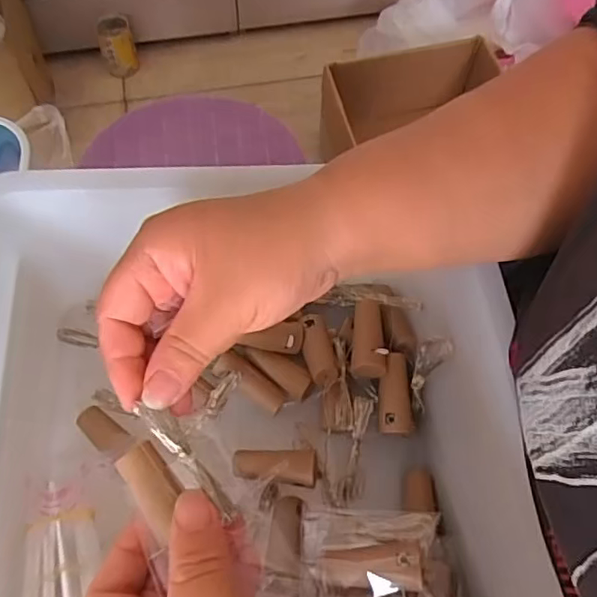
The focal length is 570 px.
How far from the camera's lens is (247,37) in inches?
45.55

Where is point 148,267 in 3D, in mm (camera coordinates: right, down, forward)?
(-62, -13, 233)

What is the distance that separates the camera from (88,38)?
107.2 centimetres

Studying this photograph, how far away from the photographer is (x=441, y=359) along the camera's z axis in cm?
34.0

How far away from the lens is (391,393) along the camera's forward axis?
358mm

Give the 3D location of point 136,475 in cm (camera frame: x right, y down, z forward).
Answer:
(-6.5, 7.0, 22.8)

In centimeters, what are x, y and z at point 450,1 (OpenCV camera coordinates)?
(27.3, -53.7, 101.7)

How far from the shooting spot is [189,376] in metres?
0.24

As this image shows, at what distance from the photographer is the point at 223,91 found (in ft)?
3.60

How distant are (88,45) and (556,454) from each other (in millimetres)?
1145

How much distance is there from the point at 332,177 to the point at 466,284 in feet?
0.34

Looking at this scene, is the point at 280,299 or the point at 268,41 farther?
the point at 268,41

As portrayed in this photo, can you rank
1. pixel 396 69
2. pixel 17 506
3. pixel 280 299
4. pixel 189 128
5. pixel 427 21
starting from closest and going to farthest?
1. pixel 280 299
2. pixel 17 506
3. pixel 189 128
4. pixel 396 69
5. pixel 427 21

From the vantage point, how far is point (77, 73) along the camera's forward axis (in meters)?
1.09

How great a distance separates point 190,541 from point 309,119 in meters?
1.04

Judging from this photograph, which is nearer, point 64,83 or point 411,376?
point 411,376

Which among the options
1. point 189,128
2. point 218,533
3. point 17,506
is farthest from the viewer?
point 189,128

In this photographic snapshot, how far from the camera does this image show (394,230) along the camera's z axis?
26.0 centimetres

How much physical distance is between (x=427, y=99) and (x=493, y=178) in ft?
2.80

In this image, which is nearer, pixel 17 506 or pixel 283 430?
pixel 17 506

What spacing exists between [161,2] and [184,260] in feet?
3.29

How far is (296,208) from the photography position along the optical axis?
9.43 inches

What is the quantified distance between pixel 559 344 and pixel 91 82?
3.664 ft
